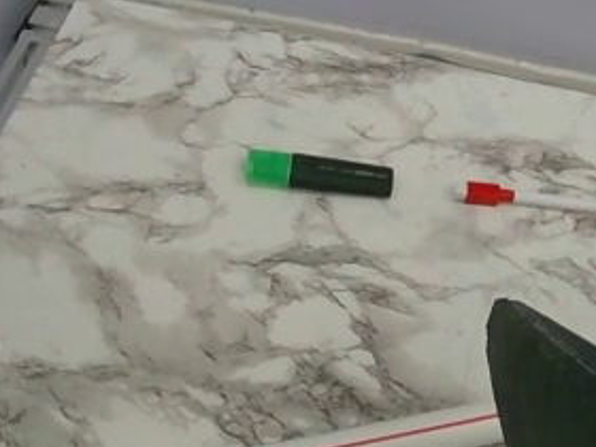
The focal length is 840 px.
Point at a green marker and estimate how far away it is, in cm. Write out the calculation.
Pixel: (320, 173)
Endpoints: (246, 166), (393, 181)
Size in the image = √((393 - 246)² + (181 - 166)²) = 148 px
Physical size ≈ 10.4 cm
Depth = focal length × physical size / size in the image = 840 × 10.4 / 148 = 59.0 cm
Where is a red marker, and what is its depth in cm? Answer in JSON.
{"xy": [490, 194], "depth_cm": 58.9}
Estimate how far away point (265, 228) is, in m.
0.58
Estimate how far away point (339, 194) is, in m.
0.60
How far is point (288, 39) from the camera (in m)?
0.68
